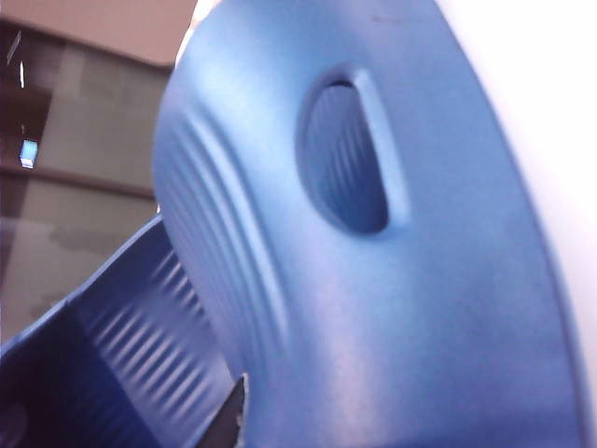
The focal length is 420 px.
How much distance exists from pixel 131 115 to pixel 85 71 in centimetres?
35.0

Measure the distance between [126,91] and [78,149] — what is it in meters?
0.501

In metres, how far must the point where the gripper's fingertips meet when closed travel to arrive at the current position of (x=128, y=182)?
2.709

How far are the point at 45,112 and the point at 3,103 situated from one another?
0.200m

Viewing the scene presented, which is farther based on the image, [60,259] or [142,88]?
[142,88]

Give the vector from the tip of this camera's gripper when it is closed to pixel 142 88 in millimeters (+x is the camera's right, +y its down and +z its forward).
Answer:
(-1035, -906, 2659)

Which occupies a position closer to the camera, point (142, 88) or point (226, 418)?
point (226, 418)

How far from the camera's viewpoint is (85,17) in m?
0.567

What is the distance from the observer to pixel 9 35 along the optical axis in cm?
236.8

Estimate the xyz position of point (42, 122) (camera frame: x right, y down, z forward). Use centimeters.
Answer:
(-145.7, -55.6, 237.5)

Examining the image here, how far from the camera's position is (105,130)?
8.408ft

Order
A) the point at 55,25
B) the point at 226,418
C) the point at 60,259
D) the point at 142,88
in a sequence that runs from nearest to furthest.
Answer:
the point at 226,418 < the point at 55,25 < the point at 60,259 < the point at 142,88

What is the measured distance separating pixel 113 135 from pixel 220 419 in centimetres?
280.2

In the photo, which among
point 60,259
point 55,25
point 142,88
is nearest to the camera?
point 55,25

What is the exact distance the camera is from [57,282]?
7.224 feet

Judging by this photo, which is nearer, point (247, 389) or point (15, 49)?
point (247, 389)

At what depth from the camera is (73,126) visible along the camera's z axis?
2.460 metres

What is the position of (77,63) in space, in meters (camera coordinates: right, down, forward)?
(-1.355, -0.951, 2.556)

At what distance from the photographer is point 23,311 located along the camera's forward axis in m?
2.061

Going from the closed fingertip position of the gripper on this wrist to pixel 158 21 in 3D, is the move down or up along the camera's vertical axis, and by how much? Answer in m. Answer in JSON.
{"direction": "up", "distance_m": 0.313}

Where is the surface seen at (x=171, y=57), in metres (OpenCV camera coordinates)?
(-0.202, -0.252, 0.649)

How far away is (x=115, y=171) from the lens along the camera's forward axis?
2543 millimetres

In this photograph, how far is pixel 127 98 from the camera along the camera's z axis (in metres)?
2.683

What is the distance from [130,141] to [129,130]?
0.248ft

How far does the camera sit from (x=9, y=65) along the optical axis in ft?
7.682

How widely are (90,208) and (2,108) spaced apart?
686mm
